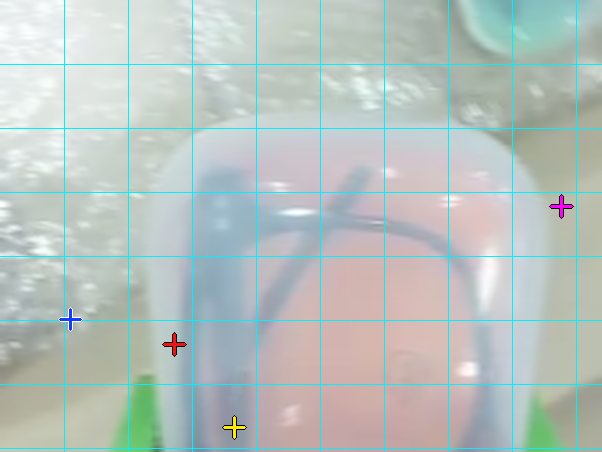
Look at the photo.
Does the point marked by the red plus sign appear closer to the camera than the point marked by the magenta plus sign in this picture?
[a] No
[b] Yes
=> [b] Yes
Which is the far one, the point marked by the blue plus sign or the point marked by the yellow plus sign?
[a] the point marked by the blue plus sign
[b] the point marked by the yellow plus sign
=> [a] the point marked by the blue plus sign
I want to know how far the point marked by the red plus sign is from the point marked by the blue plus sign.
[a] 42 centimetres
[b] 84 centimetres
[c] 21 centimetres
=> [c] 21 centimetres
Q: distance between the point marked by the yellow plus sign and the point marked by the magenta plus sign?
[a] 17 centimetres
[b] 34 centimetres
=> [a] 17 centimetres
